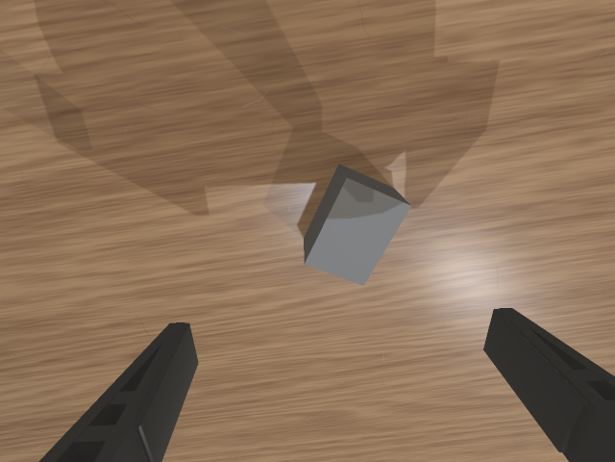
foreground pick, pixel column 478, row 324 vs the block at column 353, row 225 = The block at column 353, row 225
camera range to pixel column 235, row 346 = 17.5cm
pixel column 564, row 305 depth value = 16.9cm
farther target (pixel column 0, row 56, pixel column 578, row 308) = Pixel column 578, row 308
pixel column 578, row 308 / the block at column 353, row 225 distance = 14.7cm
